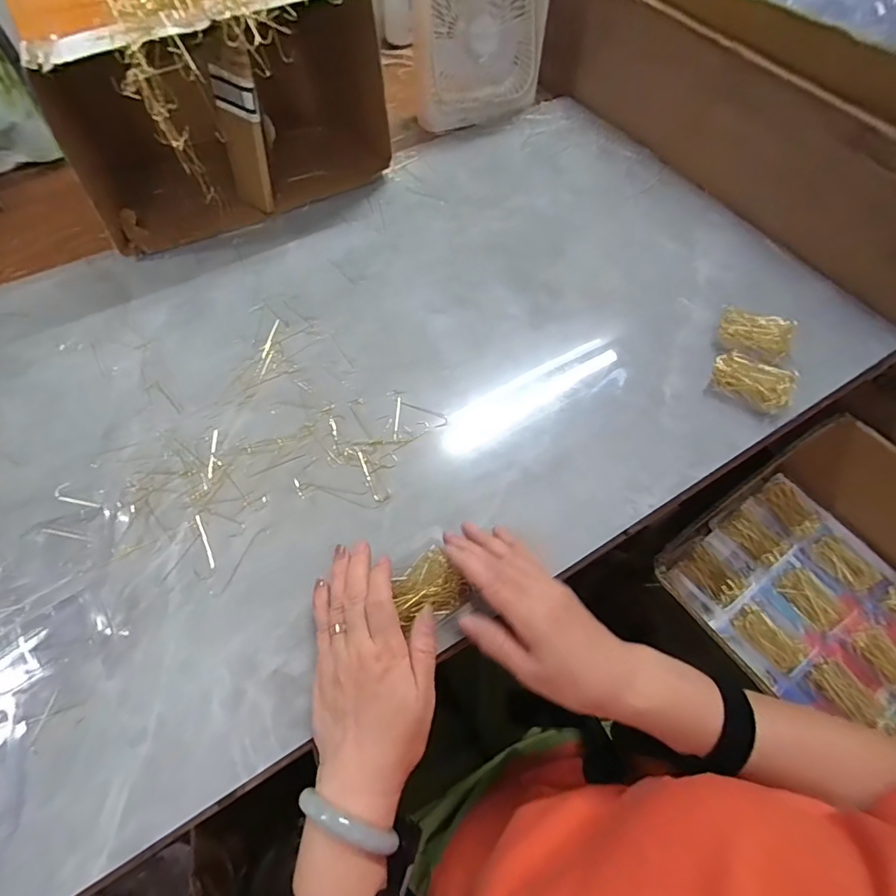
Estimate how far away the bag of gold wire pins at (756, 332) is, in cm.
50.0
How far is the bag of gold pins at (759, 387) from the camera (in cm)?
47.3
